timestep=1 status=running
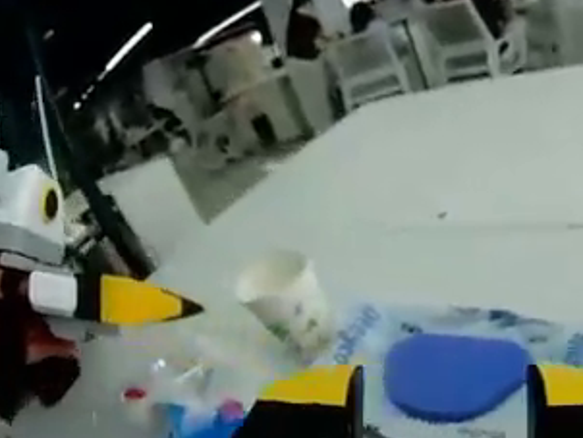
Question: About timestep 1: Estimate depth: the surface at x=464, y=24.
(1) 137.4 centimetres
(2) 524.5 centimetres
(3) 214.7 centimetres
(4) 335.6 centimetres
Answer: (3) 214.7 centimetres

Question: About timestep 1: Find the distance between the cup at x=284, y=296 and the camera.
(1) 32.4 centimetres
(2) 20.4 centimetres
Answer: (1) 32.4 centimetres

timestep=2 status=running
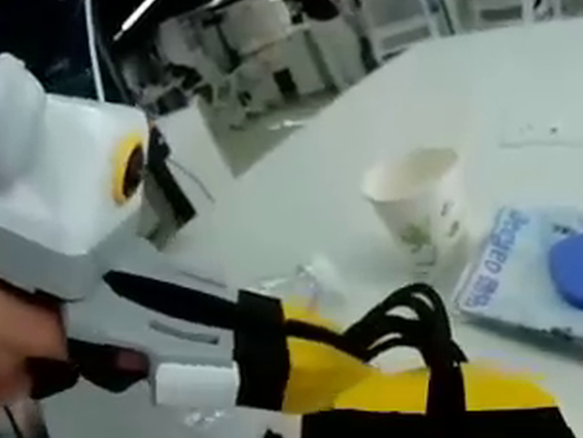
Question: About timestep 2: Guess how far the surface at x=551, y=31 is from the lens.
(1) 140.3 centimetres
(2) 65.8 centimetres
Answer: (2) 65.8 centimetres

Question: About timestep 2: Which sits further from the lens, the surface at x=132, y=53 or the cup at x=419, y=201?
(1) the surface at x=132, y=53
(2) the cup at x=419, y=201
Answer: (1) the surface at x=132, y=53

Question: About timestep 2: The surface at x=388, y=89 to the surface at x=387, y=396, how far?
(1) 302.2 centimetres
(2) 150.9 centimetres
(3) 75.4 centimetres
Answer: (3) 75.4 centimetres

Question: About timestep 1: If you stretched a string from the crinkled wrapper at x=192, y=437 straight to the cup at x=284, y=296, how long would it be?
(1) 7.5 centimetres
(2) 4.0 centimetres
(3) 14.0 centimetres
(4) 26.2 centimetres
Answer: (3) 14.0 centimetres

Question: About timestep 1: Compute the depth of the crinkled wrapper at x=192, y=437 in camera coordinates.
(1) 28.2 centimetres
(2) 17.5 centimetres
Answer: (1) 28.2 centimetres

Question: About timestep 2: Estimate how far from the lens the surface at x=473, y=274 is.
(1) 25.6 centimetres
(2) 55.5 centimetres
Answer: (1) 25.6 centimetres

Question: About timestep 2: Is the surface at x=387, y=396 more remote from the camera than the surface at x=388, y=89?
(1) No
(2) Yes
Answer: (1) No

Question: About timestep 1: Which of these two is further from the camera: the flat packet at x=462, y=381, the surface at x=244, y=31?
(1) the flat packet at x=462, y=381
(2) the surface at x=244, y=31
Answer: (2) the surface at x=244, y=31

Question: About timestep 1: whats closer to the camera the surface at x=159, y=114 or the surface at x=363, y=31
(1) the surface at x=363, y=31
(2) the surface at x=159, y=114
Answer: (1) the surface at x=363, y=31

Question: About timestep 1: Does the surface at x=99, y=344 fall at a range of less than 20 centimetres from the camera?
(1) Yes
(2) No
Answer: (2) No

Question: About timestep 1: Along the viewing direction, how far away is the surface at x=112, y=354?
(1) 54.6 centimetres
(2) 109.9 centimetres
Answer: (1) 54.6 centimetres

